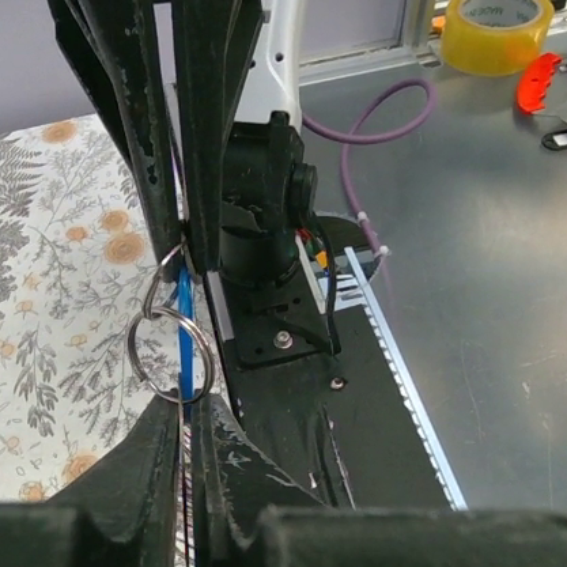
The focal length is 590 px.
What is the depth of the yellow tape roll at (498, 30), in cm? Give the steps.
Actual span ≈ 10.4 cm
Edges: (441, 38), (545, 38)
Span in the image = 545 - 441 = 104 px
Distance = focal length · actual span / span in the image = 590 · 10.4 / 104 = 59.0 cm
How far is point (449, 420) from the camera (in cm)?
40.7
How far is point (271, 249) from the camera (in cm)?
44.6
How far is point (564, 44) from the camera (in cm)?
64.5
